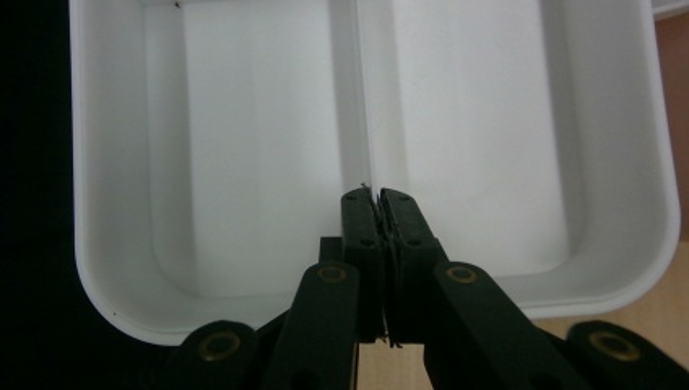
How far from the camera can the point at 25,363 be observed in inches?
7.97

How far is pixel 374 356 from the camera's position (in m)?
0.21

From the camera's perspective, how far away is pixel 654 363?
51 millimetres

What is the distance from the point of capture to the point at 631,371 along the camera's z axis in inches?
1.95

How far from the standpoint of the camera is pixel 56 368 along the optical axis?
0.653ft

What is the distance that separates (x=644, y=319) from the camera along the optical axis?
0.726 feet

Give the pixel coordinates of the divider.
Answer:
(363,90)

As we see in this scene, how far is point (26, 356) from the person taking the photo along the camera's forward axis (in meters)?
0.20

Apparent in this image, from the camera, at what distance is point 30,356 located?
202mm
